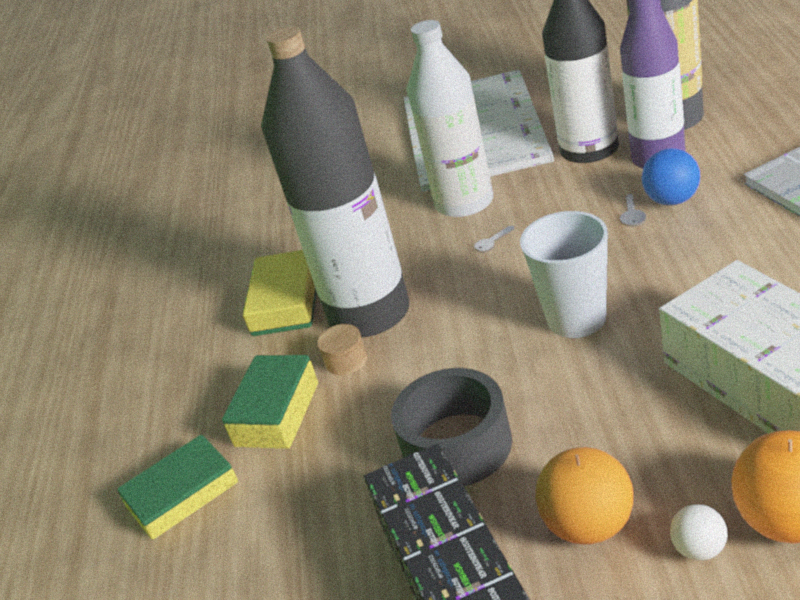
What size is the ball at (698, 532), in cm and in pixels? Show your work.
True size: about 3.9 cm
Opposite edges: (670, 532), (726, 532)
Size in pixels = 726 - 670 = 56 px
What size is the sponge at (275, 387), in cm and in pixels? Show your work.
True size: about 9.6 cm
Opposite edges: (250, 446), (290, 355)
Size in pixels = sqrt((290 - 250)^2 + (446 - 355)^2) = 99 px
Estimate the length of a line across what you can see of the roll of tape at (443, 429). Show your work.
True size: about 9.2 cm
Opposite edges: (398, 441), (506, 414)
Size in pixels = sqrt((506 - 398)^2 + (441 - 414)^2) = 111 px
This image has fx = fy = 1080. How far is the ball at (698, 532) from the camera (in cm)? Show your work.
Depth = focal length * true size / size in pixels = 1080 * 3.9 / 56 = 75.2 cm
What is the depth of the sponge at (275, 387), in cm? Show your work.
Depth = focal length * true size / size in pixels = 1080 * 9.6 / 99 = 104.7 cm
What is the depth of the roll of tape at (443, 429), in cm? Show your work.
Depth = focal length * true size / size in pixels = 1080 * 9.2 / 111 = 89.5 cm
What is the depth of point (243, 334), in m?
1.134
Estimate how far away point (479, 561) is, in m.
0.754
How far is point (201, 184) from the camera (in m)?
1.411
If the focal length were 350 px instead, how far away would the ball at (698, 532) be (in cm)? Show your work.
Depth = focal length * true size / size in pixels = 350 * 3.9 / 56 = 24.4 cm
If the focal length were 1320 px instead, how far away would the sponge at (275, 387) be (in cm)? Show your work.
Depth = focal length * true size / size in pixels = 1320 * 9.6 / 99 = 128.0 cm
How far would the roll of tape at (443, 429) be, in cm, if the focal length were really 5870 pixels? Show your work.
Depth = focal length * true size / size in pixels = 5870 * 9.2 / 111 = 486.5 cm
